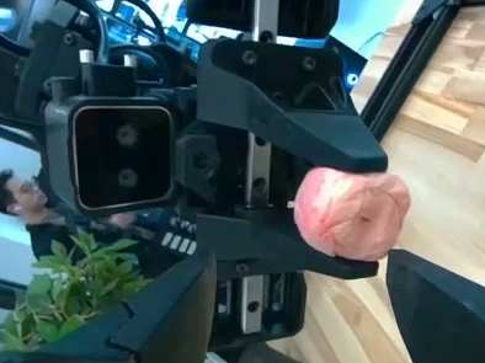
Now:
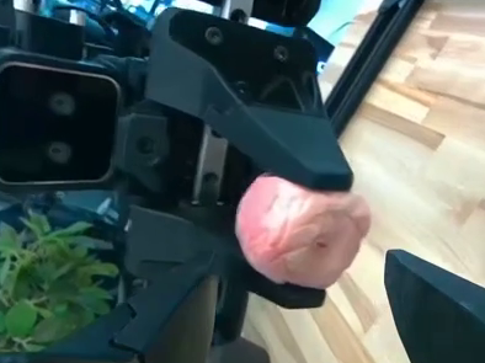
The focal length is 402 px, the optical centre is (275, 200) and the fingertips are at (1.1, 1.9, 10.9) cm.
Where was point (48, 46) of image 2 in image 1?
[110, 89]
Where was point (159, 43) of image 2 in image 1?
[204, 71]
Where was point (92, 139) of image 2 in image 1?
[154, 163]
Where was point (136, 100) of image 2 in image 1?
[187, 122]
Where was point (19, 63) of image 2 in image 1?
[89, 106]
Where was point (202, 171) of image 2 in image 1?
[252, 178]
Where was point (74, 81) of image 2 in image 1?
[134, 115]
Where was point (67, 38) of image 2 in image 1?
[123, 80]
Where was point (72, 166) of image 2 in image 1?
[139, 189]
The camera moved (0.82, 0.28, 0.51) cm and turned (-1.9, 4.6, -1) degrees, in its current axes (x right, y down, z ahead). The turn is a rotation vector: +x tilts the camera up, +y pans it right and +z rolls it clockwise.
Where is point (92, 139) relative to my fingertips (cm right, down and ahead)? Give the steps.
Same point in image 1: (154, 163)
Lens distortion: small
Without the rotation = (154, 163) rotated by (1.9, -4.6, 1) degrees = (118, 146)
Parallax in x = 118 - 92 = 26 px
Pixels from centre = 118 - 275 = -157 px
Depth = (focal length * move right - pixels from centre * move ahead) / parallax = (402 * 0.82 - (-157) * 0.51) / 26 = (329.64 - (-80.07)) / 26 = 409.71 / 26 = 15.8 cm
Right of the camera = (x - centre x) * depth / focal length = (92 - 275) * 15.8 / 402 = -7.2 cm
Down from the camera = (y - centre y) * depth / focal length = (139 - 200) * 15.8 / 402 = -2.4 cm
From the fingertips = (right, down, depth) - fingertips = (-7.2, -2.4, 15.8) - (1.1, 1.9, 10.9) = (-8.3, -4.3, 4.9) cm
Between the fingers? no
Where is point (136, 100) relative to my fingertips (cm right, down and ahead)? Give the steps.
Same point in image 1: (187, 122)
Lens distortion: small, but there's too little parallax to triangulate reliably
Depth: about 16.0 cm
Right of the camera = (x - centre x) * depth / focal length = (136 - 275) * 16.0 / 402 = -5.5 cm
Down from the camera = (y - centre y) * depth / focal length = (100 - 200) * 16.0 / 402 = -4.0 cm
From the fingertips = (right, down, depth) - fingertips = (-5.5, -4.0, 16.0) - (1.1, 1.9, 10.9) = (-6.6, -5.9, 5.1) cm
Between the fingers? no
